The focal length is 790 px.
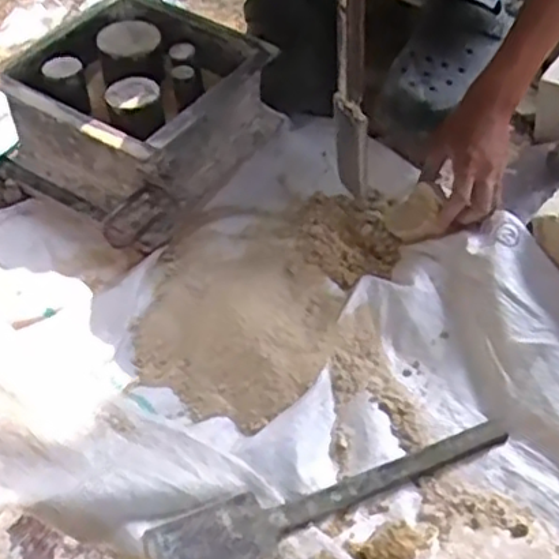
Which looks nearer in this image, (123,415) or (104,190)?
(123,415)

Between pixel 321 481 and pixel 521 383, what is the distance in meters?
0.20

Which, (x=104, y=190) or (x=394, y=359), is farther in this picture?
(x=104, y=190)

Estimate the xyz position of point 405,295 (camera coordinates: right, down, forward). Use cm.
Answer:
(12.9, 1.6, 80.5)

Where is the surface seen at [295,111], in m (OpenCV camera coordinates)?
(0.020, -0.212, 0.989)

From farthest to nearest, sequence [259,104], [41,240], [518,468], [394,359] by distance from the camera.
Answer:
[259,104] → [41,240] → [394,359] → [518,468]

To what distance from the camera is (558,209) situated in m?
0.79

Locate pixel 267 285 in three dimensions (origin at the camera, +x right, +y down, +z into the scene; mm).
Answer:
(-12, 6, 807)

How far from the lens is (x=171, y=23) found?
0.94 meters

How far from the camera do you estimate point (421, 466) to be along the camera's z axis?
687 millimetres

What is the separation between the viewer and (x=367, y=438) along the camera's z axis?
0.71m

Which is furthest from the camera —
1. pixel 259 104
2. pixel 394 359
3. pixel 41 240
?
pixel 259 104

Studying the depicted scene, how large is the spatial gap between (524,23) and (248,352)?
0.43m

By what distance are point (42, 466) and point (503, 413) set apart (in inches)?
15.84

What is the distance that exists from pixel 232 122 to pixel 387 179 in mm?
195

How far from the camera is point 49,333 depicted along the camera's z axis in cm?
77.7

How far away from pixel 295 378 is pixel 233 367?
0.188 feet

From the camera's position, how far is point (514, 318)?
2.485 ft

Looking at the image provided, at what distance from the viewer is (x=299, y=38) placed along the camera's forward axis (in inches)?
36.45

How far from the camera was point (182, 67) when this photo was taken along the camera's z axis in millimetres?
877

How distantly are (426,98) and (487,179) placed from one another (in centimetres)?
12.3

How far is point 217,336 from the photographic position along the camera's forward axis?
74.8 cm

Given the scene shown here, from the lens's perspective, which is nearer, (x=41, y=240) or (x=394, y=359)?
(x=394, y=359)
